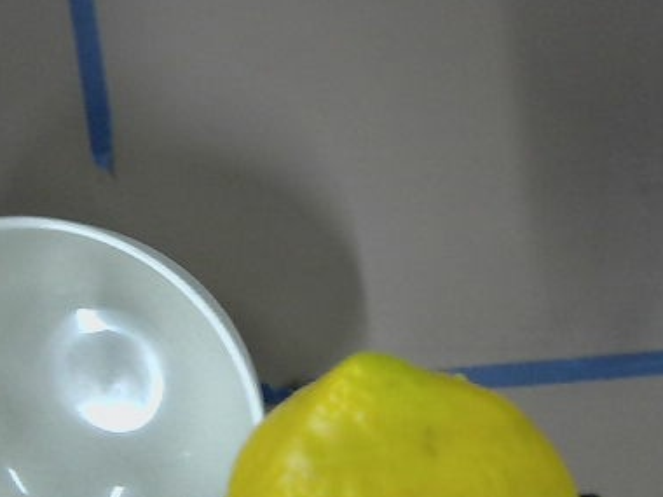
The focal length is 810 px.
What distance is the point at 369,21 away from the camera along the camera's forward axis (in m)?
0.31

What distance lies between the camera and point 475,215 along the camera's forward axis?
0.32m

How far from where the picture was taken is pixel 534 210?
313mm

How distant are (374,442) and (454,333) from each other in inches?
7.61

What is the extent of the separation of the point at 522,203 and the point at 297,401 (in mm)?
190

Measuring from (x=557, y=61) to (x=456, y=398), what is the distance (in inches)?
7.71

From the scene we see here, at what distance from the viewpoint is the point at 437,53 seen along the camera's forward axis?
1.005 ft

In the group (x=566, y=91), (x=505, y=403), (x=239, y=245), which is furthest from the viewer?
(x=239, y=245)

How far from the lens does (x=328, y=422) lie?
5.46 inches

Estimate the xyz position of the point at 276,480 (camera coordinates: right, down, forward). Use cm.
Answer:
(-0.9, 3.9, 13.6)

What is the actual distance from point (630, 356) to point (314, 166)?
0.14 meters

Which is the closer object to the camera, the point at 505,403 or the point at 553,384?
the point at 505,403

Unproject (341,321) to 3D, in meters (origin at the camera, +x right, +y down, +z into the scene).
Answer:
(0.004, 0.030, 0.327)

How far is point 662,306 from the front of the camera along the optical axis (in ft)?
1.03

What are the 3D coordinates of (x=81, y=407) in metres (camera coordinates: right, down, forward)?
(-0.105, 0.067, 0.341)

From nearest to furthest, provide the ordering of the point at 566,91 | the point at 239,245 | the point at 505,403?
the point at 505,403 < the point at 566,91 < the point at 239,245

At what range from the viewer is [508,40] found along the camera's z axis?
0.30 m

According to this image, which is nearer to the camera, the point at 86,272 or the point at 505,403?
the point at 505,403

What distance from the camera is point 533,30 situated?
0.30 meters

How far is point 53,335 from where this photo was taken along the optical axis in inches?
13.17

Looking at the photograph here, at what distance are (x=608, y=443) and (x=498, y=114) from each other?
13.9 cm

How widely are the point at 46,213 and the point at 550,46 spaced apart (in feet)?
0.69

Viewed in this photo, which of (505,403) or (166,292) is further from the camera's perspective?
(166,292)
